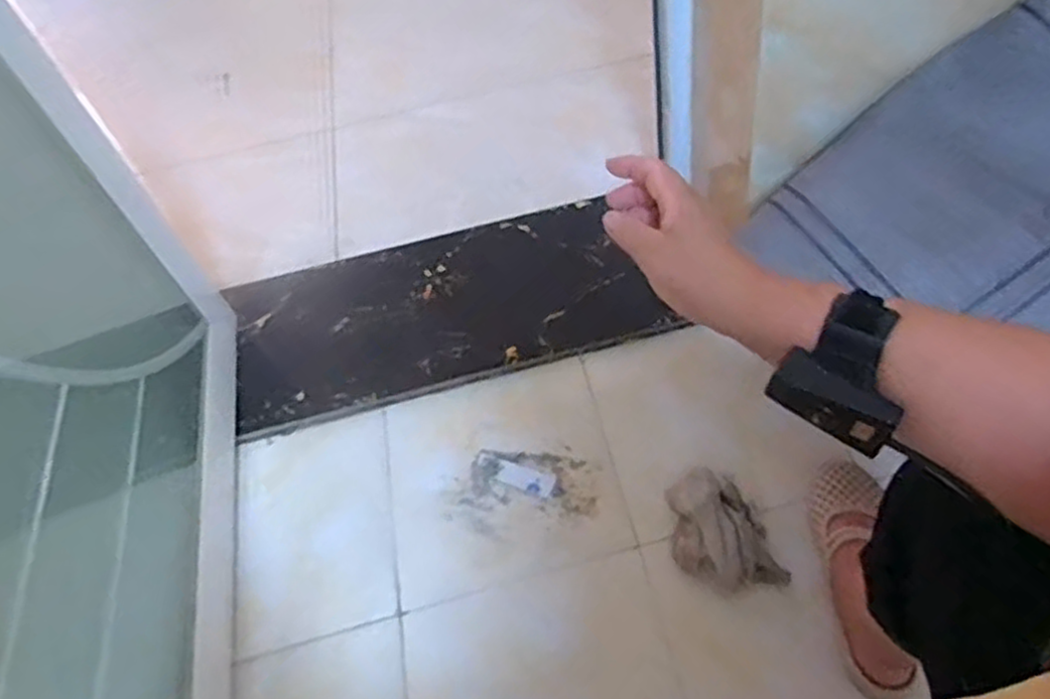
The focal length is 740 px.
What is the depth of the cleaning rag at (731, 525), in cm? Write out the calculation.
Opposite edges: (682, 475), (744, 590)
Actual size ≈ 15.3 cm
Apparent size = √((744 - 682)² + (590 - 475)²) = 131 px
Depth = focal length × actual size / apparent size = 740 × 15.3 / 131 = 86.4 cm
